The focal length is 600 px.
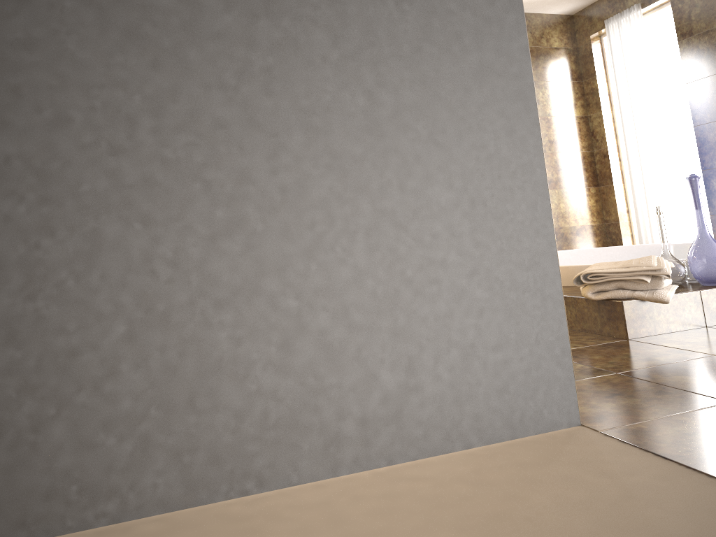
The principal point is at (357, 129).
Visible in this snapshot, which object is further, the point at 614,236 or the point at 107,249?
the point at 614,236

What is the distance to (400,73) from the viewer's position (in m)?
1.22

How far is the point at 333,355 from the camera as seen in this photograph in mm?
1067

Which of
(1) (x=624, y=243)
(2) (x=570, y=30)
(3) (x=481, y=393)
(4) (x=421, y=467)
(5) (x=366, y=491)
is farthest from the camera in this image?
(2) (x=570, y=30)

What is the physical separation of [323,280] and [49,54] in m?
0.61

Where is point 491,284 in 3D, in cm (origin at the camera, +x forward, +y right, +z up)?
(119, 26, -31)

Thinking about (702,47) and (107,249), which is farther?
(702,47)

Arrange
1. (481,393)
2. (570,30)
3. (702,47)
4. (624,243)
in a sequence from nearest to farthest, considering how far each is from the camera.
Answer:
1. (481,393)
2. (702,47)
3. (624,243)
4. (570,30)

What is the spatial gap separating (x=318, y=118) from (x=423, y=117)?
217mm

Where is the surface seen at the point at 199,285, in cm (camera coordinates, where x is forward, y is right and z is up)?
(102, -27, -26)

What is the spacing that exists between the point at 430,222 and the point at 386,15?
1.40ft

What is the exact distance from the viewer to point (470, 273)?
1.18 metres

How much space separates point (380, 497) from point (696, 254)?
1.77 metres

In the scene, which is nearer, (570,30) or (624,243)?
(624,243)

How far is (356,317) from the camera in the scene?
1.09 meters

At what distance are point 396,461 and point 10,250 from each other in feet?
2.42

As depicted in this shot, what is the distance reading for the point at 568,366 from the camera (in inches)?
47.4

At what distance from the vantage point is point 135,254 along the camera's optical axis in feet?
3.28

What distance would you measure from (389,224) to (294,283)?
0.21m

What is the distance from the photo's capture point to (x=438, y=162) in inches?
47.4

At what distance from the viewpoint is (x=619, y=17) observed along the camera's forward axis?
5.58 metres

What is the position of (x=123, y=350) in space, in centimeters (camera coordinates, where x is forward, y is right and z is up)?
(97, -38, -35)

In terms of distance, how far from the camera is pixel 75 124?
3.31 feet
